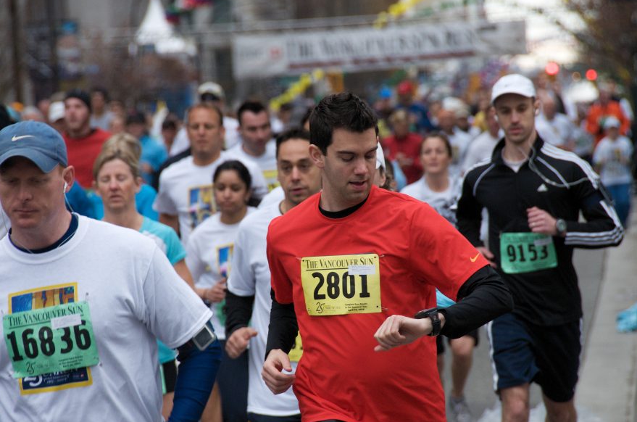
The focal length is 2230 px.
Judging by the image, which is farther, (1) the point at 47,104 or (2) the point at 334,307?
(1) the point at 47,104

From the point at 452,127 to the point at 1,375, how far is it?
25.7m

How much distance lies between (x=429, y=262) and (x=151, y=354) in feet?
3.44

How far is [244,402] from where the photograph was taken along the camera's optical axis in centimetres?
1210

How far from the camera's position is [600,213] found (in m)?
11.8

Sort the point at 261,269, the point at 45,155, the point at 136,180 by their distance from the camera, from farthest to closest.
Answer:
1. the point at 136,180
2. the point at 261,269
3. the point at 45,155

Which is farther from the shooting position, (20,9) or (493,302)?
(20,9)

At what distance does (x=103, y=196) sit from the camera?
1295 centimetres

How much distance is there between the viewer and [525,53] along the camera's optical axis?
154 ft

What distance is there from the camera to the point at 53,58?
5159 cm

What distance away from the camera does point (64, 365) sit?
7009 mm

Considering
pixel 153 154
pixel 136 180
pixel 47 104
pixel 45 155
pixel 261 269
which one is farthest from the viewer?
pixel 47 104

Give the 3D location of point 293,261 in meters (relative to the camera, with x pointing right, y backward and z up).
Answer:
(-0.09, -8.21, -0.19)

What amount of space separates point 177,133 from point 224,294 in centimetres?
1798

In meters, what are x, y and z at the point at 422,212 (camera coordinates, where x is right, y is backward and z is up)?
(0.37, -7.90, 0.00)

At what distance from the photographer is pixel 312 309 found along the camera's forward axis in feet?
26.5

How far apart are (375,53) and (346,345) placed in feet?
131

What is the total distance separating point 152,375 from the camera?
734 cm

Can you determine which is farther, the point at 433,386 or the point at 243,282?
the point at 243,282

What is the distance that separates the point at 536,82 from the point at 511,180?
5112 centimetres

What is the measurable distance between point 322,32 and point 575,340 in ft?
118

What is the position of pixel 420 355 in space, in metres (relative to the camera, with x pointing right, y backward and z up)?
(0.36, -7.92, -0.51)

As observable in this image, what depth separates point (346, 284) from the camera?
790 cm
